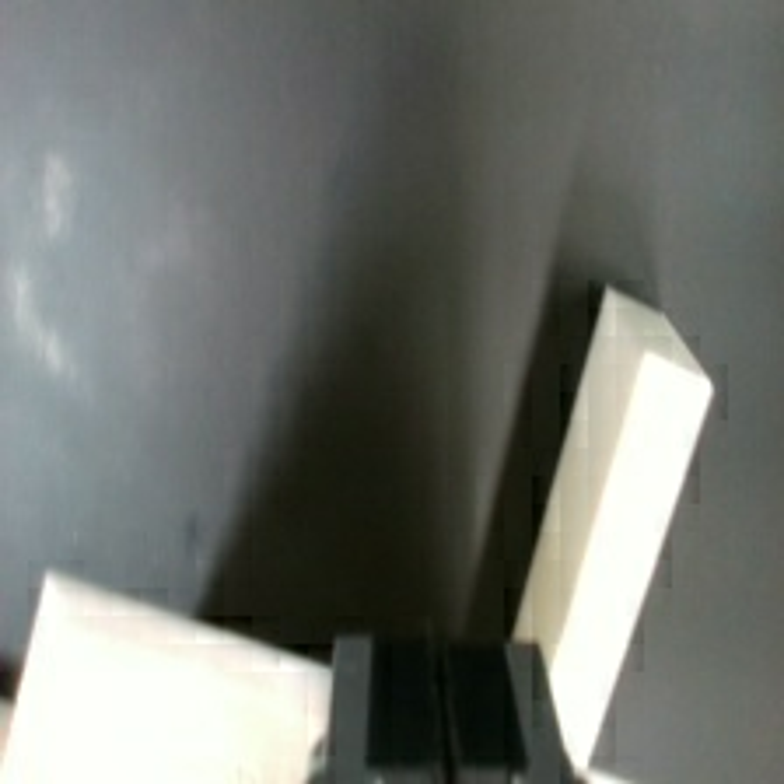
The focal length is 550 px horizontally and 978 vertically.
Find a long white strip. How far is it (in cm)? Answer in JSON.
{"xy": [642, 407], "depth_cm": 15.3}
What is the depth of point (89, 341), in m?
0.18
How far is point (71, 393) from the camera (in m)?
0.18
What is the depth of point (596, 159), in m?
0.17
